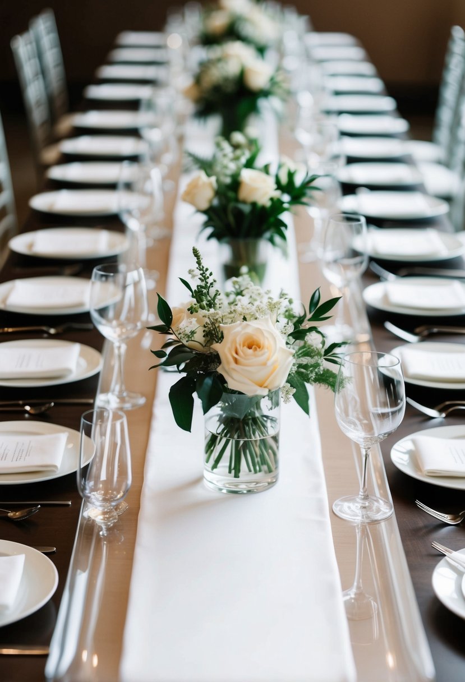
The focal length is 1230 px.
In this image, the white charger plate at (28,237) is behind the wine glass at (368,420) by roughly 0.94 metres.
Relative to the camera, the floral centerpiece at (242,370) sits at a depth of 1.48 metres.
From the viewpoint of this photo, the folded white napkin at (48,294) is 2.18 metres away.
In the real scene, pixel (348,396) and the wine glass at (368,420) are separated by 0.04 metres, point to point.
Measured from the camera, pixel (348,396) is 1.52 metres away.
